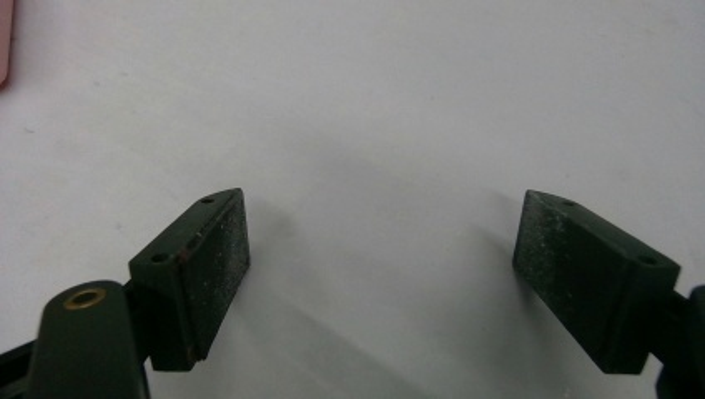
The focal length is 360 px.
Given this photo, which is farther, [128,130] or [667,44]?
[667,44]

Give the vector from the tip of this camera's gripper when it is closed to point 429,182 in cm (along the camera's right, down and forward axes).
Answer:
(1.6, -1.2, 0.1)

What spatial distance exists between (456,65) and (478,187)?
53 millimetres

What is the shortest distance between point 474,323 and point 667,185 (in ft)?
0.264

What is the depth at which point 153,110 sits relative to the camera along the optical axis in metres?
0.126

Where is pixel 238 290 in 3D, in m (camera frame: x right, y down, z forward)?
(-0.031, 0.025, 0.098)

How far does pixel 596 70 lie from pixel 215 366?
0.164 m

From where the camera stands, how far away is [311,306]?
0.313ft

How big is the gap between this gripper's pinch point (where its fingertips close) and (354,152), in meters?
0.024

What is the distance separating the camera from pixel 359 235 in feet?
0.344

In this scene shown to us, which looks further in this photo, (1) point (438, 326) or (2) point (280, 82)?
(2) point (280, 82)

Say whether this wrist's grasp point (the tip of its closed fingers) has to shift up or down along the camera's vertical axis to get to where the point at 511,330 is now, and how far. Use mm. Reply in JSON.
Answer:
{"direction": "down", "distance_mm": 27}

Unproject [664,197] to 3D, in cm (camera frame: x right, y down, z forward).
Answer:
(9.8, -0.1, 11.2)

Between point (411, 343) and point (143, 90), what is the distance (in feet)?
0.408

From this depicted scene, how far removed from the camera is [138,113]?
125mm

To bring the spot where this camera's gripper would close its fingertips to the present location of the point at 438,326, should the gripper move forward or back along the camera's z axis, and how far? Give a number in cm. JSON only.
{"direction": "back", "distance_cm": 1.9}

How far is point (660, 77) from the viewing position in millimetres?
137

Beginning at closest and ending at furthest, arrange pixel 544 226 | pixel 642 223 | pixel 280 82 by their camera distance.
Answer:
1. pixel 544 226
2. pixel 642 223
3. pixel 280 82

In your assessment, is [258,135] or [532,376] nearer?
[532,376]

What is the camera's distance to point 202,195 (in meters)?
0.111

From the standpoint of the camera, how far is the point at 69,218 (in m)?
0.106

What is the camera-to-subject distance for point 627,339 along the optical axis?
2.41 inches

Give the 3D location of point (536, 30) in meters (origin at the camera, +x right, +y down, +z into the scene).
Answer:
(0.076, -0.069, 0.148)

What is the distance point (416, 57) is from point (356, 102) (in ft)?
0.108

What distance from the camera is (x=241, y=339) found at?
0.091 m

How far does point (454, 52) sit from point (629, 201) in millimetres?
80

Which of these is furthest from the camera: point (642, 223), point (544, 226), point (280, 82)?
point (280, 82)
